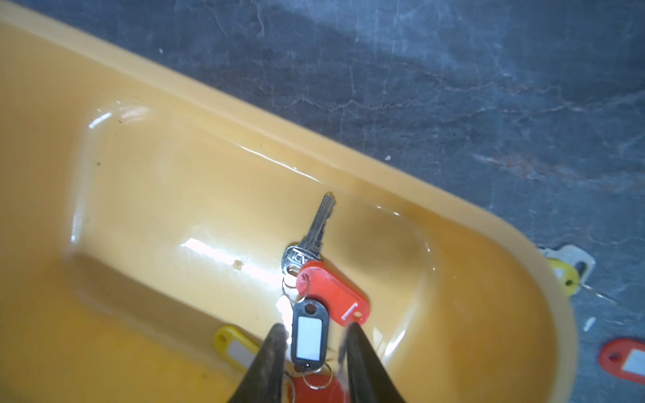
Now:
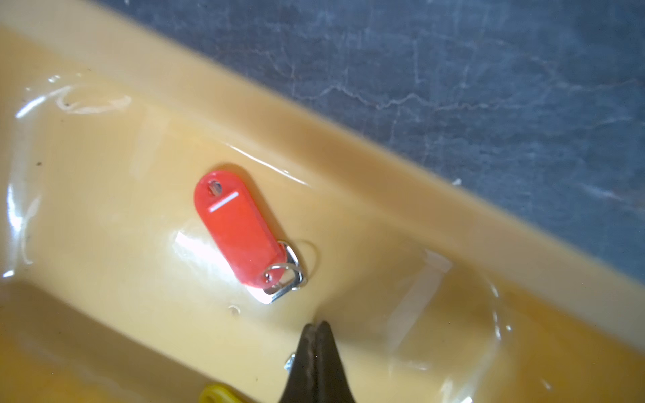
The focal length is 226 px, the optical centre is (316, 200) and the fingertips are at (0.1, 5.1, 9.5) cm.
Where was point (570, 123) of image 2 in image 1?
[457, 112]
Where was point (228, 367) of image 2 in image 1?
[235, 311]
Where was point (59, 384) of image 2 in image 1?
[109, 330]
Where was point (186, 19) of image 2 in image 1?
[200, 60]
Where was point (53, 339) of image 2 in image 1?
[102, 299]
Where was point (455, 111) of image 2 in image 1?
[381, 110]
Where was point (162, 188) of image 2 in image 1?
[185, 177]
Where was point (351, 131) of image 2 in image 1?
[314, 128]
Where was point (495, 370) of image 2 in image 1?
[426, 294]
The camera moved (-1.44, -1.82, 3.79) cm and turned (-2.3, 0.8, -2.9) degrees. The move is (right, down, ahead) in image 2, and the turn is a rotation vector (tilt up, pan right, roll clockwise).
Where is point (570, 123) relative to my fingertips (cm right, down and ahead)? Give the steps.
Match in image 1: (457, 112)
Lens distortion: small
With the camera's turn undone = (457, 112) rotated by (2.3, -0.8, 2.9) degrees = (459, 109)
Parallax in x = 459 − 570 = -111 px
Pixels from centre = 459 − 316 = 143 px
Depth = (focal length × move right − pixels from centre × move ahead) ÷ parallax = (226 × (-1.44) − 143 × 3.79) ÷ (-111) = (-325.44 − 541.97) ÷ (-111) = -867.41 ÷ (-111) = 7.8 cm
Right of the camera ≈ 8.8 cm
Down from the camera ≈ -2.5 cm
Offset = (right, down, depth) − fingertips = (8.8, -2.5, 7.8) − (0.1, 5.1, 9.5) = (8.7, -7.6, -1.7) cm
Between the fingers? no
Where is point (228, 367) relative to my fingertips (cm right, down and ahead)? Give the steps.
Match in image 1: (235, 311)
Lens distortion: small
With the camera's turn undone = (235, 311) rotated by (2.3, -0.8, 2.9) degrees = (228, 296)
Parallax in y = 296 − 367 = -71 px
Pixels from centre = 296 − 200 = 96 px
Depth = (focal length × move down − pixels from centre × move ahead) ÷ parallax = (226 × (-1.82) − 96 × 3.79) ÷ (-71) = (-411.32 − 363.84) ÷ (-71) = -775.16 ÷ (-71) = 10.9 cm
Right of the camera ≈ -4.2 cm
Down from the camera ≈ 7.5 cm
Offset = (right, down, depth) − fingertips = (-4.2, 7.5, 10.9) − (0.1, 5.1, 9.5) = (-4.3, 2.4, 1.4) cm
Between the fingers? no
